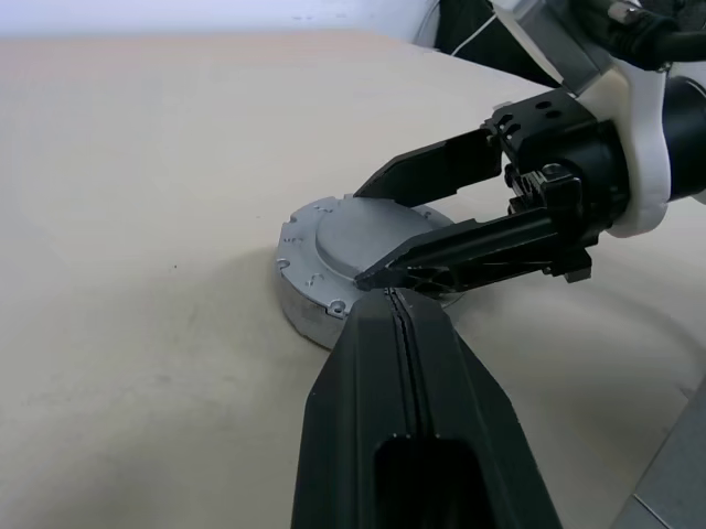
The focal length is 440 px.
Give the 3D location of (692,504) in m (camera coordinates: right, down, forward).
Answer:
(0.127, 0.090, 0.157)

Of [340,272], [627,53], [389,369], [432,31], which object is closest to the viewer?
[389,369]

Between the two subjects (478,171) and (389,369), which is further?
(478,171)

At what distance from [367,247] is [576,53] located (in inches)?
4.05

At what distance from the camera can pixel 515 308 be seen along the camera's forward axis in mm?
225

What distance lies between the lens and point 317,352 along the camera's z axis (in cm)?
18.7

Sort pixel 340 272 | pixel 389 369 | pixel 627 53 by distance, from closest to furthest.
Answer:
pixel 389 369 < pixel 627 53 < pixel 340 272

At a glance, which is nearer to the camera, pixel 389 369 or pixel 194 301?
pixel 389 369

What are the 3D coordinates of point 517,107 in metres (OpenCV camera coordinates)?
(0.067, -0.063, 0.172)

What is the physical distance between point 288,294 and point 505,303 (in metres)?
0.12

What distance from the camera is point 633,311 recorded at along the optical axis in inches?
9.33

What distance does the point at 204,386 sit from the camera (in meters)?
0.17

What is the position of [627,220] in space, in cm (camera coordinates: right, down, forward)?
(9.9, -1.5, 15.3)

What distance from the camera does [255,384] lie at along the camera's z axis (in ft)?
0.56

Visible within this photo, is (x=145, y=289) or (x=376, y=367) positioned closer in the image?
(x=376, y=367)

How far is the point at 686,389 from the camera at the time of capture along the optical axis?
200 mm

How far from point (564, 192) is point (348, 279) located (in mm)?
86

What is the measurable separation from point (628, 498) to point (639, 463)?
0.70 inches

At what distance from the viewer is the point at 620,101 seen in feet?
0.46

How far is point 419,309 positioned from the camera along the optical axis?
0.08m

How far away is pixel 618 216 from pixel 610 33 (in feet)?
0.20

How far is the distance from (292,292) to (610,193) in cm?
12.3

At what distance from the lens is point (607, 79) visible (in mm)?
141
